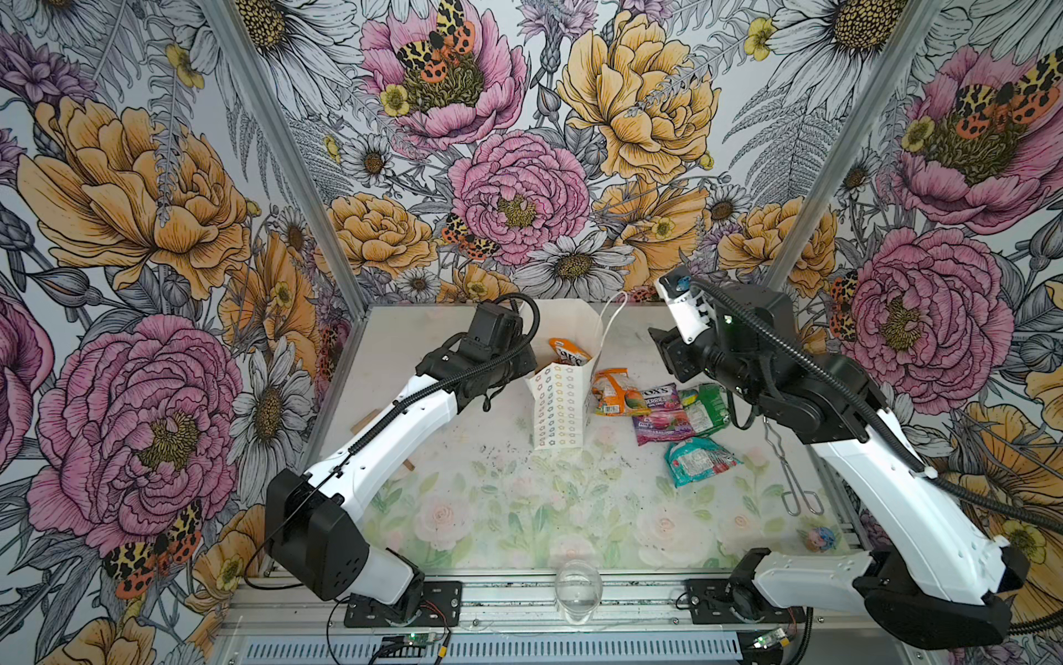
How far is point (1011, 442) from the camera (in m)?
0.611
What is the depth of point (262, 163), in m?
0.848
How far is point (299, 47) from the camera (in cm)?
77.8
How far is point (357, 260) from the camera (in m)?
1.153
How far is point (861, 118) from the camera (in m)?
0.850
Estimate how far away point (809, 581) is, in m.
0.553
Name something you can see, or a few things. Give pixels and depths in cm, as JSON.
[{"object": "orange snack packet", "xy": [614, 393], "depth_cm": 97.8}, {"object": "clear glass bowl", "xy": [578, 584], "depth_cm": 78.9}]
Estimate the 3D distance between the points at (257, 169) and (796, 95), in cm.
109.2
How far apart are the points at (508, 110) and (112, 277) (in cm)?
70.5
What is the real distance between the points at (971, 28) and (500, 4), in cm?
76.0
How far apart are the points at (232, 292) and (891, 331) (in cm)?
124.4
